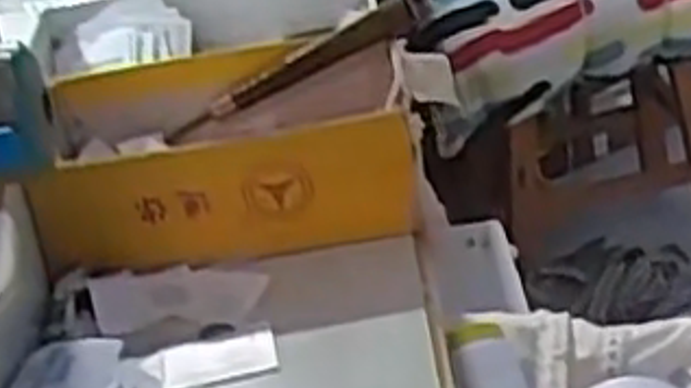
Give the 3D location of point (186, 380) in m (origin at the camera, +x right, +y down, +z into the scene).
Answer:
(-0.054, 0.063, 0.454)

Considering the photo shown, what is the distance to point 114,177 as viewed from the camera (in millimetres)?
500

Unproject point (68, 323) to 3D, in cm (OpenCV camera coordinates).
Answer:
(-10.0, 4.7, 49.0)

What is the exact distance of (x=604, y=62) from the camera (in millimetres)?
1784

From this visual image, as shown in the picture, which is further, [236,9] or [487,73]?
[487,73]

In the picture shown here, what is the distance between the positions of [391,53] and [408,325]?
13.4 cm

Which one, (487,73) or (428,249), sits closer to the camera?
(428,249)

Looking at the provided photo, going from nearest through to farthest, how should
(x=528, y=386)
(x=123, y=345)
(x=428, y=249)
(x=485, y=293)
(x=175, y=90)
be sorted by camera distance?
(x=123, y=345)
(x=428, y=249)
(x=175, y=90)
(x=528, y=386)
(x=485, y=293)

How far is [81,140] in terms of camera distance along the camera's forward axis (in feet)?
1.894

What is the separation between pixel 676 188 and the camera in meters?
1.983

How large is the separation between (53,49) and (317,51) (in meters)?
0.172

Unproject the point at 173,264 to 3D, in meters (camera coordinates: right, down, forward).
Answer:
(-0.066, 0.027, 0.514)

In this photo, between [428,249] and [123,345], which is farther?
[428,249]

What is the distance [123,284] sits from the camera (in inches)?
20.28

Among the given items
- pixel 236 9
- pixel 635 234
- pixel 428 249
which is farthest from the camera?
pixel 635 234

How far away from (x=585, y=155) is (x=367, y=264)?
5.892 feet

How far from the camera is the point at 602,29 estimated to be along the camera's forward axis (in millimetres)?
1731

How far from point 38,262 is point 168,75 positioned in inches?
4.02

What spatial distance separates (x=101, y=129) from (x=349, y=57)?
0.111 meters

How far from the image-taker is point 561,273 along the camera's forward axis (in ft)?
6.043

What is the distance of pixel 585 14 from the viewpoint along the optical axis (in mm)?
1735

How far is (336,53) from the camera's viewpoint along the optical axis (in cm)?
55.9

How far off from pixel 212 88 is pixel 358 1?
13.2 centimetres
